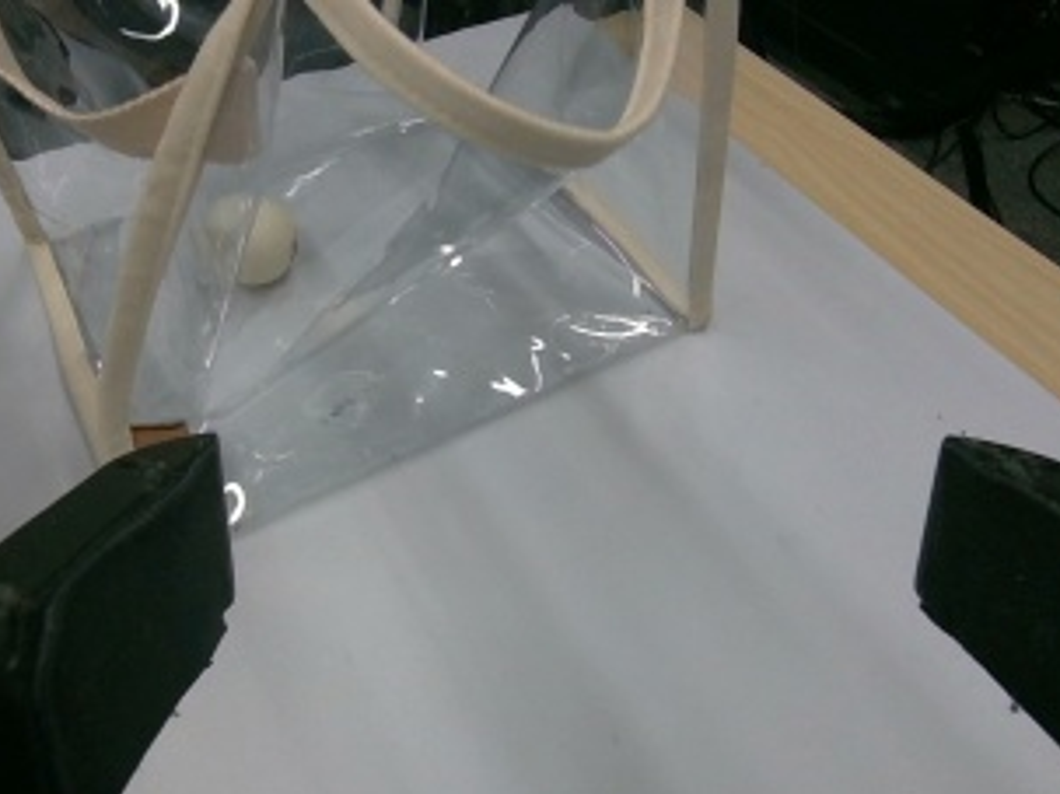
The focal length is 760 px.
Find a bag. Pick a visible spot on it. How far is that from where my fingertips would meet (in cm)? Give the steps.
Where the fingertips would meet: pixel (569, 463), depth ~ 11.2 cm
Bag: pixel (358, 239), depth ~ 37.1 cm
Forward = object depth - fingertip depth = 37.1 - 11.2 = 25.9 cm
Right of the fingertips ~ -8.2 cm
Down from the fingertips ~ -9.4 cm
Distance = sqrt(forward**2 + right**2 + down**2) = sqrt(25.9**2 + (-8.2)**2 + (-9.4)**2) = 28.7 cm
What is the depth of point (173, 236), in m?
0.199
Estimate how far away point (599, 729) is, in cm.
23.8
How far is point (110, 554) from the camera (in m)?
0.064
